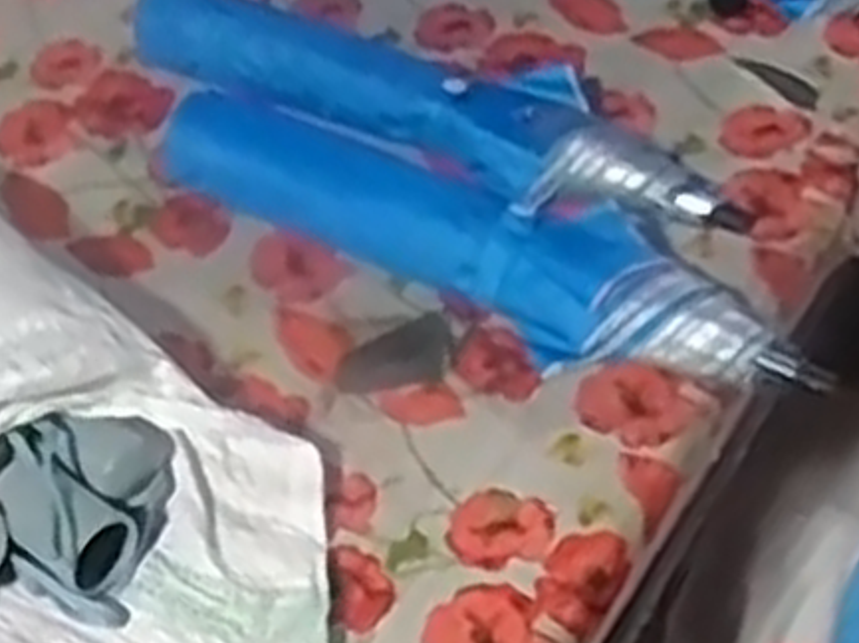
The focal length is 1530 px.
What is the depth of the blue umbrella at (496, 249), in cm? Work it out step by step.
Edges: (163, 141), (834, 385)
True size ≈ 33.7 cm
Apparent size = √((834 - 163)² + (385 - 141)²) = 714 px
Depth = focal length · true size / apparent size = 1530 · 33.7 / 714 = 72.2 cm
